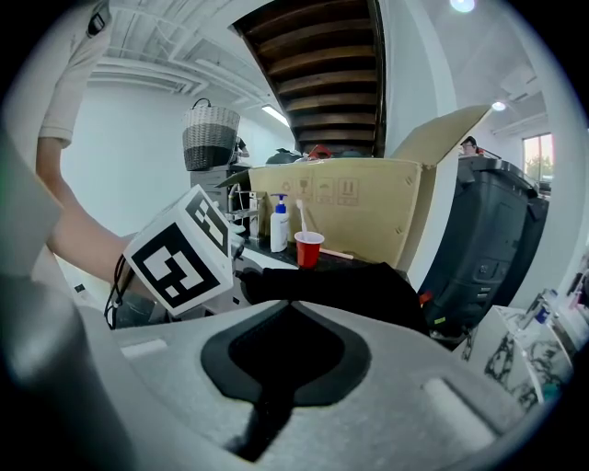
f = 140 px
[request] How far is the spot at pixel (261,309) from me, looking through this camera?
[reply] Maybe 9.2 centimeters.
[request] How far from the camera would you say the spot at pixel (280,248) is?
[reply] About 41.6 centimeters from the camera.
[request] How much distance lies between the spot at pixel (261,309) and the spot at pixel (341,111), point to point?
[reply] 213.8 centimeters or so.
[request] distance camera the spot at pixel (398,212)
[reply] The camera is 28.4 centimeters from the spot at pixel (398,212).
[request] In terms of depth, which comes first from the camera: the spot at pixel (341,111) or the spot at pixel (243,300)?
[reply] The nearer one is the spot at pixel (243,300).
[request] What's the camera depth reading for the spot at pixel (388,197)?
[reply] Estimated at 28.2 centimeters.
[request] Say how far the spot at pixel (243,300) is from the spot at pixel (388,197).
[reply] Roughly 35.1 centimeters.
